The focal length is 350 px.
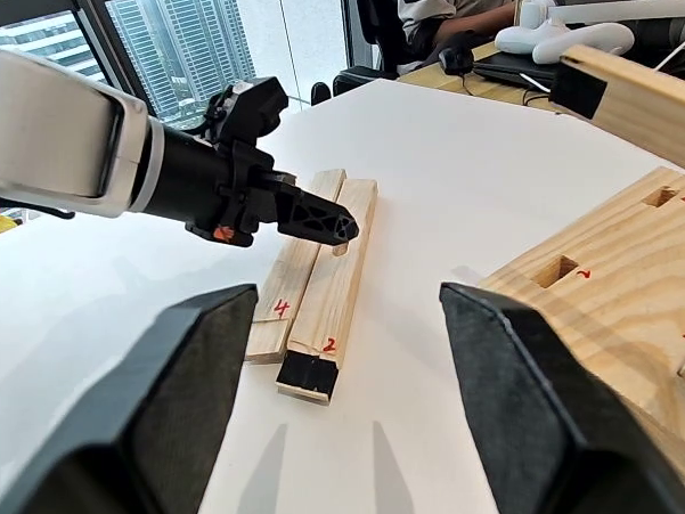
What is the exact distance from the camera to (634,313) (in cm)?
19.8

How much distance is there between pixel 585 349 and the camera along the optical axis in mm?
185

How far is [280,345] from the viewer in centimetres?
22.2

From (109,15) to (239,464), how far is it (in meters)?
1.429

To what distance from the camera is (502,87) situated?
589 mm

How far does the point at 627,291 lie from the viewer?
0.691 ft

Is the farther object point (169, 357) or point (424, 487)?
point (424, 487)

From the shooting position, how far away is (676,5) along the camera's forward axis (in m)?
0.491

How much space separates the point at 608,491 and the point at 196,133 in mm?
232

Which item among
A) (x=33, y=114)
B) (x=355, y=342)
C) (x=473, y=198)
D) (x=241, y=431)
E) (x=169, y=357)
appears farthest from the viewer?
(x=473, y=198)

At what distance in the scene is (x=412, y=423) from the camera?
0.630ft

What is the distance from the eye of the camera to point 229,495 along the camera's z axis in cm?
17.6

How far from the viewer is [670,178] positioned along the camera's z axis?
0.290 metres

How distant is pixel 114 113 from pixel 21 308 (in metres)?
0.259

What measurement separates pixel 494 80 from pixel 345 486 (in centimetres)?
66.8

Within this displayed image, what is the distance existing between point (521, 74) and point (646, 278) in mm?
472

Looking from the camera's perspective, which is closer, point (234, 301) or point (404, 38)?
point (234, 301)

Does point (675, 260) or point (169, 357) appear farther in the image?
point (675, 260)

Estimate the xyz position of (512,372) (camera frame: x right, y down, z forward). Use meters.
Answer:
(0.031, 0.021, 0.063)

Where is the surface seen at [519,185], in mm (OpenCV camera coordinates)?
(179, -72, 353)

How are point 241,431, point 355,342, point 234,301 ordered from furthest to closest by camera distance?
point 355,342
point 241,431
point 234,301

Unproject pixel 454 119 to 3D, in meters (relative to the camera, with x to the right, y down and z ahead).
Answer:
(0.157, -0.193, 0.494)

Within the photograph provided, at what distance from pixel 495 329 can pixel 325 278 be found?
19.7 centimetres
